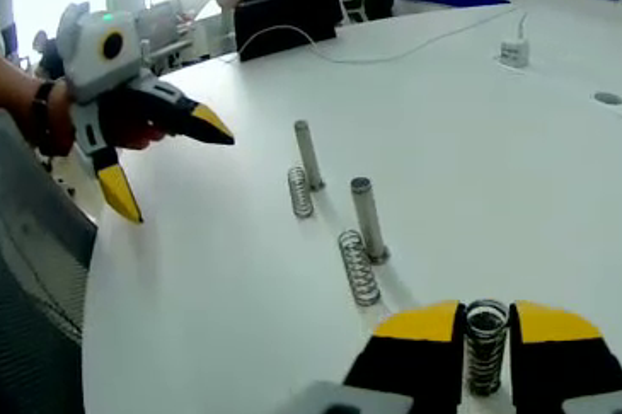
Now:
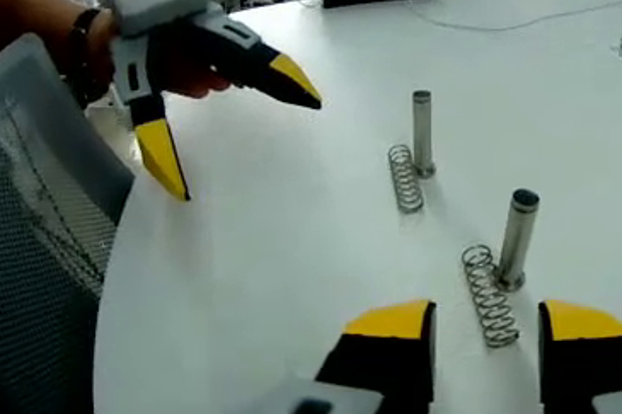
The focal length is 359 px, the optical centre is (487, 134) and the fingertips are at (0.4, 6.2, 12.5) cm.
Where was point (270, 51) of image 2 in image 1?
[191, 103]
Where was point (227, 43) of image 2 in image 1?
[158, 100]
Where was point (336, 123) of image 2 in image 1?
[251, 155]
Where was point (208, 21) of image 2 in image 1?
[142, 84]
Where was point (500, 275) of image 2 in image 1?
[368, 252]
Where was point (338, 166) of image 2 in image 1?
[253, 189]
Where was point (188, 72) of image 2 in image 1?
[131, 128]
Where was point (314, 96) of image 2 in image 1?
[228, 135]
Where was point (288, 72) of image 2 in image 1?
[207, 118]
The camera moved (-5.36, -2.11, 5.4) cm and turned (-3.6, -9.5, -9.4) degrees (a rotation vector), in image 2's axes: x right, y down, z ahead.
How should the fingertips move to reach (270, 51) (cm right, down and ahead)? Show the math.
Match in image 1: (191, 103)
Lens distortion: too large to triangulate
Depth ≈ 21.3 cm
Right of the camera ≈ -15.2 cm
Down from the camera ≈ -5.8 cm
Offset = (right, down, depth) - fingertips = (-15.2, -5.8, 21.3) - (0.4, 6.2, 12.5) = (-15.6, -12.0, 8.8) cm
Would closing now pinch that exact spot? no
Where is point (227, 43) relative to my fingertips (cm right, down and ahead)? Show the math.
Match in image 1: (158, 100)
Lens distortion: too large to triangulate
Depth ≈ 19.3 cm
Right of the camera ≈ -17.8 cm
Down from the camera ≈ -6.3 cm
Offset = (right, down, depth) - fingertips = (-17.8, -6.3, 19.3) - (0.4, 6.2, 12.5) = (-18.2, -12.5, 6.8) cm
Would closing now pinch that exact spot? no
